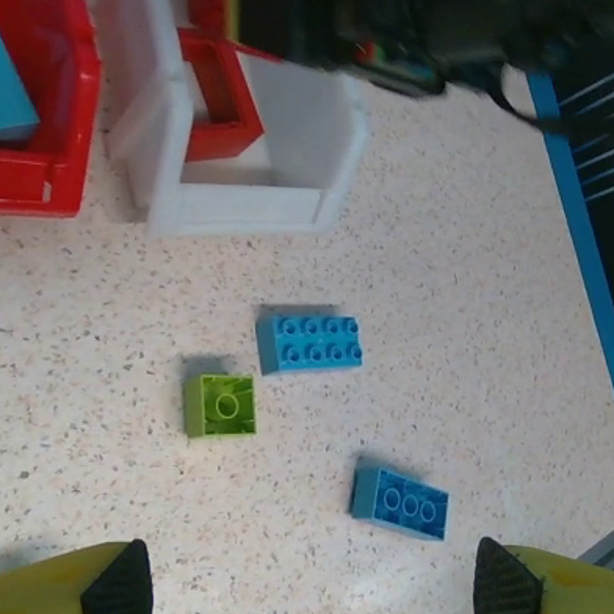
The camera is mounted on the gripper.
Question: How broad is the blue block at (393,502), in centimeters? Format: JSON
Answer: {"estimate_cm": 3.1}

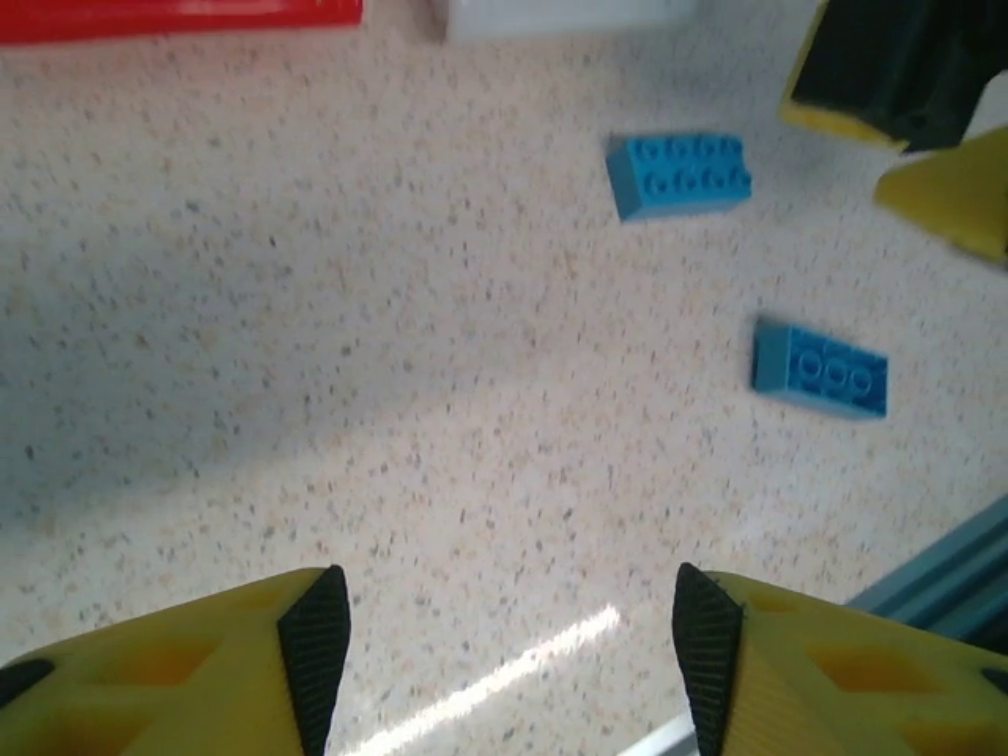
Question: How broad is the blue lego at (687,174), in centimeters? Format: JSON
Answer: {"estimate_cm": 3.4}

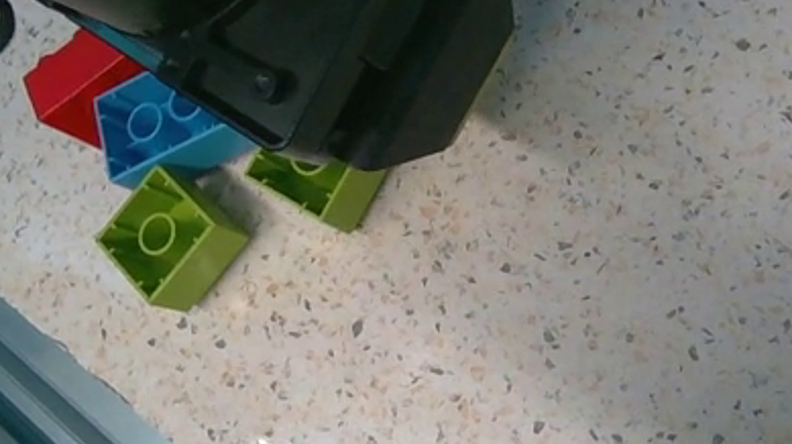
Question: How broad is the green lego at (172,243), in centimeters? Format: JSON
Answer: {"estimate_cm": 3.7}

